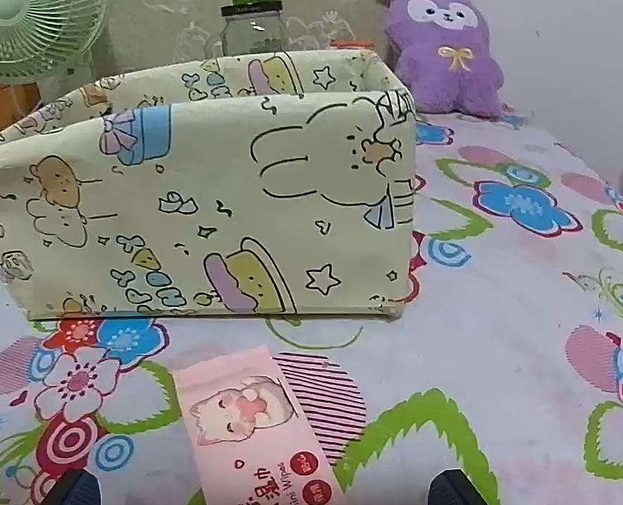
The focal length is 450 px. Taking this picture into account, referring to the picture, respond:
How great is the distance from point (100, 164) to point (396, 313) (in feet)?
0.455

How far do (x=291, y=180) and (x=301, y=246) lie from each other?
0.028 m

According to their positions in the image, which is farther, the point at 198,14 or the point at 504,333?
the point at 198,14

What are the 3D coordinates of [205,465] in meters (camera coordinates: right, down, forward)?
(-0.033, 0.066, 0.126)

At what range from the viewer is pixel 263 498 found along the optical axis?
0.116 m

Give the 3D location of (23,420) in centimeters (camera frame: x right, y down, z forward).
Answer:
(-12.1, 6.6, 15.1)

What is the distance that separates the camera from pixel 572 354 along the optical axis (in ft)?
0.567

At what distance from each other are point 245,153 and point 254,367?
7.9cm

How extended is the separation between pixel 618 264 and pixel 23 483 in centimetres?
32.9

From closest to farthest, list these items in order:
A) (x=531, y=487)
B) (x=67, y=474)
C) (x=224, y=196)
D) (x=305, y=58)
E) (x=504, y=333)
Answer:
(x=67, y=474) → (x=531, y=487) → (x=224, y=196) → (x=504, y=333) → (x=305, y=58)

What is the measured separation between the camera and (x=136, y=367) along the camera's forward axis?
0.572 feet

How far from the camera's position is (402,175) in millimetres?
159

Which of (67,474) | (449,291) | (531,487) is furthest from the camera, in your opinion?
(449,291)

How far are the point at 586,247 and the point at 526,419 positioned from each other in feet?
0.518

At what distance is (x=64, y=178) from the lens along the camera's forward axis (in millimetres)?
158

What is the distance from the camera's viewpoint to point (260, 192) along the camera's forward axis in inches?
6.39

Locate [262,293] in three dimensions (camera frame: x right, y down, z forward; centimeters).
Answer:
(-2.1, 1.7, 18.8)

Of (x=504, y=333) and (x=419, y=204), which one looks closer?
(x=504, y=333)

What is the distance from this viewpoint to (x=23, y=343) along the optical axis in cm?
19.4

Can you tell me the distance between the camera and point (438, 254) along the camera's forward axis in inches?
9.50

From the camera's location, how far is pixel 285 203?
165mm

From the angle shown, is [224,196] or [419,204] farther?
[419,204]

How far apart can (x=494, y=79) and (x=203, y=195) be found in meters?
0.478
